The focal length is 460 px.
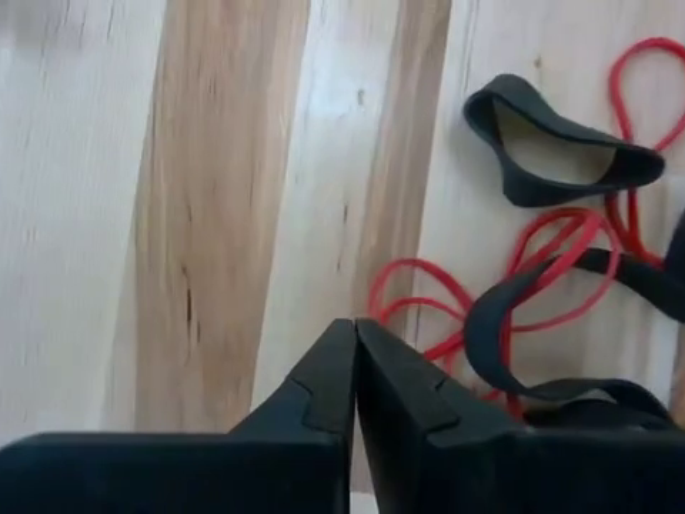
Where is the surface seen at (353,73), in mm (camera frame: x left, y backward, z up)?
(-3, -144, 57)

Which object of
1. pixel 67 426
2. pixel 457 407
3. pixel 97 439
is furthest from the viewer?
pixel 67 426

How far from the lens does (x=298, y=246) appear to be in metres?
0.14

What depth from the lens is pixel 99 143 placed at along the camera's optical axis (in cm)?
13.5

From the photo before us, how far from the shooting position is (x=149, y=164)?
0.14m

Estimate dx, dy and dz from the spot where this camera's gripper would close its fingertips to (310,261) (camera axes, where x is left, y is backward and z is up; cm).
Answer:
(1.4, -3.1, 1.8)

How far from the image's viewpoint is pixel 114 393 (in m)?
0.13

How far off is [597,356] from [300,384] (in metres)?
0.12

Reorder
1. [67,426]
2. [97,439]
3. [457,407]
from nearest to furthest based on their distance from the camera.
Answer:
[97,439] → [457,407] → [67,426]

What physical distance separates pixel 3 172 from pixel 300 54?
0.10 meters

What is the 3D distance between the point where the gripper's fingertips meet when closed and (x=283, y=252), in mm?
43

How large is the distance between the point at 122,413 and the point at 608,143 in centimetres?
16.2

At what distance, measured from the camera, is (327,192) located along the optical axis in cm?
14.2

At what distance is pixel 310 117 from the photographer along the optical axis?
0.14 metres

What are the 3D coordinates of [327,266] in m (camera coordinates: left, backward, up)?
(0.005, -0.142, -0.003)

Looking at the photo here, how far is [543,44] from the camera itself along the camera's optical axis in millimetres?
150

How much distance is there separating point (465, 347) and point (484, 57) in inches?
3.55

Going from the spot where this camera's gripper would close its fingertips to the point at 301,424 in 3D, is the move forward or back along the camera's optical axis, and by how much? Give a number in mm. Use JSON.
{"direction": "back", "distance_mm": 52}

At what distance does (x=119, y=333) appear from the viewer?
13.4cm

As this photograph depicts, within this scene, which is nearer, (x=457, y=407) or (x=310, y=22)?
(x=457, y=407)

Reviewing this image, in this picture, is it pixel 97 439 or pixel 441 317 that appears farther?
pixel 441 317

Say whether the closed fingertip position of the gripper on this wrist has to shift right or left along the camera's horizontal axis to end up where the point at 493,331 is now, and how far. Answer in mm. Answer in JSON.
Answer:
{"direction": "right", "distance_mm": 37}

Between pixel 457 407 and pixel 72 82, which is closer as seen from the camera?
pixel 457 407

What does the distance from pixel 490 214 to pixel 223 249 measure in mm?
83

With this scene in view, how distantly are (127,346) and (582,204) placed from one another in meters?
0.15

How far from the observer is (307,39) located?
0.14 meters

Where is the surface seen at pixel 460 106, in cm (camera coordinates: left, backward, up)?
(-3.7, -14.7, 4.7)
